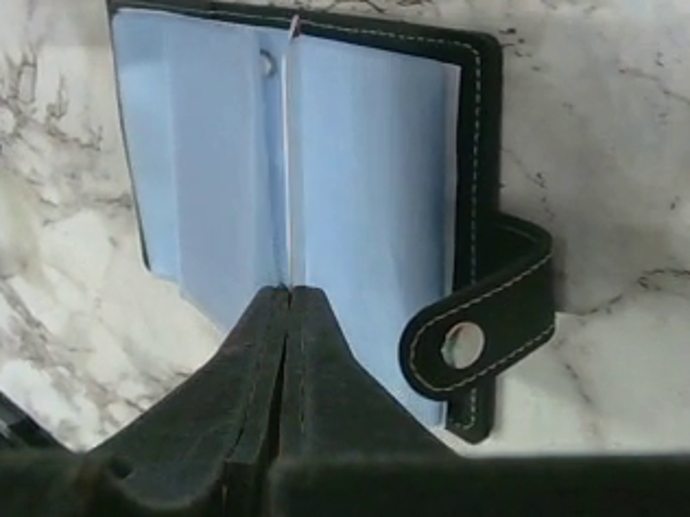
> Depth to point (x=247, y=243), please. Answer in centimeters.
About 26.5 cm.
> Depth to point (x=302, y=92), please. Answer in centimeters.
About 22.6 cm.
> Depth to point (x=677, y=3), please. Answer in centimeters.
About 15.0 cm.
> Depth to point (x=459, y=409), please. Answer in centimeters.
About 22.0 cm.
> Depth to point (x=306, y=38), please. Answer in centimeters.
About 21.8 cm.
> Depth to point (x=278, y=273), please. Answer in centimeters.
About 25.7 cm.
